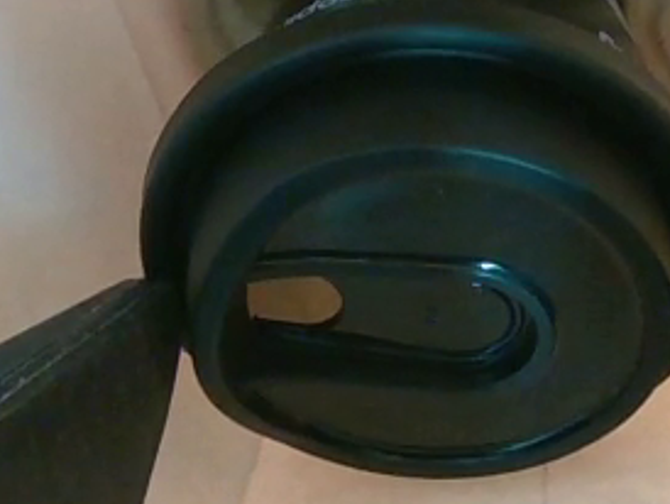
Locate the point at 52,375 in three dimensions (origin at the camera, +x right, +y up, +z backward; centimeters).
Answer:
(-2.9, -1.3, -10.7)

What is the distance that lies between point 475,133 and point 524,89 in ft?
0.04

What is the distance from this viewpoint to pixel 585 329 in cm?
13.2

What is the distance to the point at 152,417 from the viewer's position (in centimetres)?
14.3

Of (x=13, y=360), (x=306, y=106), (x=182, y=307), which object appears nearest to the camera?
(x=13, y=360)

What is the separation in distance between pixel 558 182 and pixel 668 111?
21mm

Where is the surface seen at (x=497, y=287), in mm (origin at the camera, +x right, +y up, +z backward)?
(22, -5, -127)

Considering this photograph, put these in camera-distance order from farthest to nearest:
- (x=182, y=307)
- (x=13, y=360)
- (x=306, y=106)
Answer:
(x=182, y=307)
(x=306, y=106)
(x=13, y=360)

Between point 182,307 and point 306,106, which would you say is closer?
point 306,106

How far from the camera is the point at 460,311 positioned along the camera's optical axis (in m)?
0.14

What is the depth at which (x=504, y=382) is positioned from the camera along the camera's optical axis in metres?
0.14

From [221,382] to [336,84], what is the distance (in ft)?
0.15

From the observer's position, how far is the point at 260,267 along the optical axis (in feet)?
0.43

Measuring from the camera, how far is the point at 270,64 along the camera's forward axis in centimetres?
12.8

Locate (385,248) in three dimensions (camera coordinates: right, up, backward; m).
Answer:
(0.007, 0.001, -0.128)

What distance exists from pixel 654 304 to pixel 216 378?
0.205 ft

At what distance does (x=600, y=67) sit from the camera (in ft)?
0.40

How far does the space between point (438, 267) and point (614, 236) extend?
0.91 inches

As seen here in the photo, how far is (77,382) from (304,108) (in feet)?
0.14

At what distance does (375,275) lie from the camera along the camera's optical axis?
13.0 centimetres

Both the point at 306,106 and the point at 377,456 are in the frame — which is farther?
the point at 377,456

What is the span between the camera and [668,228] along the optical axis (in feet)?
0.43

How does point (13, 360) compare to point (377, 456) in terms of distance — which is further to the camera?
point (377, 456)
